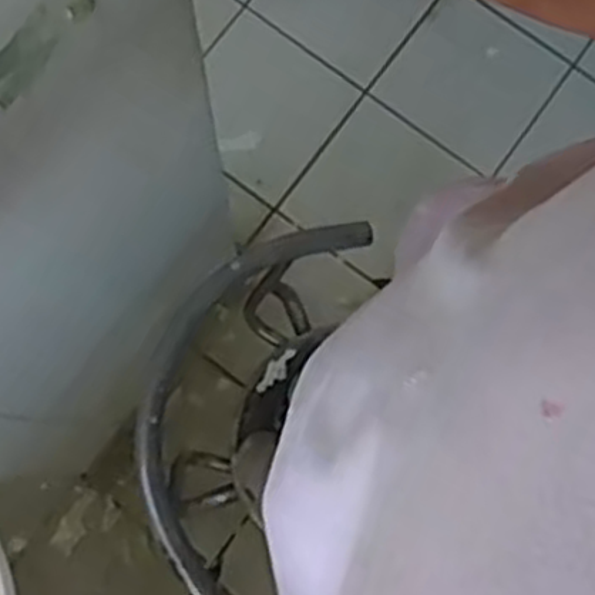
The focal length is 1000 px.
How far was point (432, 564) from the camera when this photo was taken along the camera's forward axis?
21.6cm

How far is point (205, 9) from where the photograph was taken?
1.995 m

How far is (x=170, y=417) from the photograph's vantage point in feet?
6.322

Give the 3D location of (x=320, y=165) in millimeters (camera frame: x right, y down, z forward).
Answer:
(47, -263, 1962)

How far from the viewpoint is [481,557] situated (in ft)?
0.678

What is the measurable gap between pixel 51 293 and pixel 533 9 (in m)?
0.569

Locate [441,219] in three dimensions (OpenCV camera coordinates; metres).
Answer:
(0.080, -0.043, 0.548)

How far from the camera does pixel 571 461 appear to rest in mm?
200

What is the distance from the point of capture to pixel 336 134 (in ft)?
6.430

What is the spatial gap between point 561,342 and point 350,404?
11.8cm

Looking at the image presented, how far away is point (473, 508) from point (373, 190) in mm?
1774

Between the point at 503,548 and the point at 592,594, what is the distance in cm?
2.0

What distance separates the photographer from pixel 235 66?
6.328 ft

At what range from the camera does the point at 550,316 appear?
215 mm

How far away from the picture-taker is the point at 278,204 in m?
1.943

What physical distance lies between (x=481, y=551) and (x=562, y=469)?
0.078ft

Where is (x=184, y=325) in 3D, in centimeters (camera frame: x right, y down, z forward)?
(-13.5, 3.1, 120.0)
